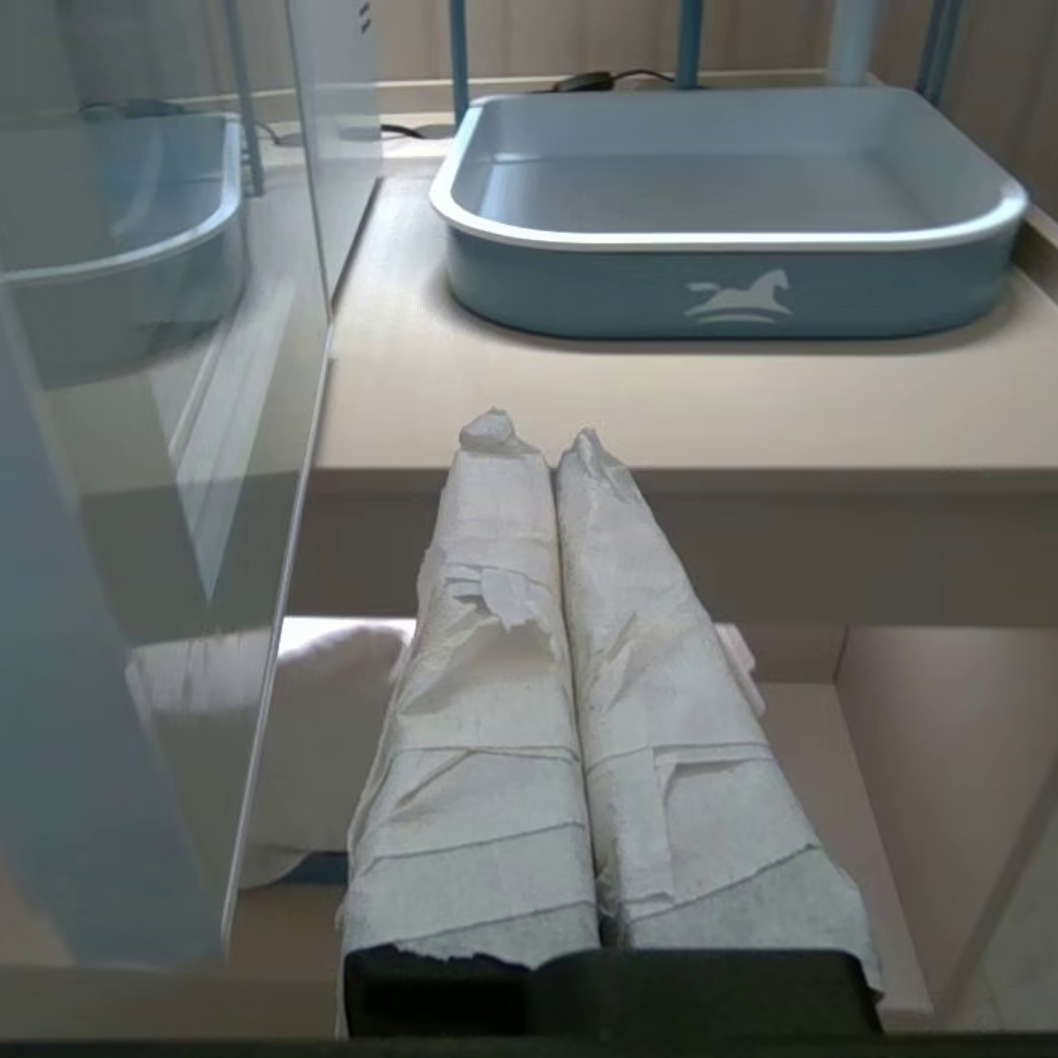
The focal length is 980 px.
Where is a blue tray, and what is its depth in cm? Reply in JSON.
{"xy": [728, 210], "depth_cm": 72.6}
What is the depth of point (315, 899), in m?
0.830
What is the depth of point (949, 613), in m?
0.508
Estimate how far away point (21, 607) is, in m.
0.176
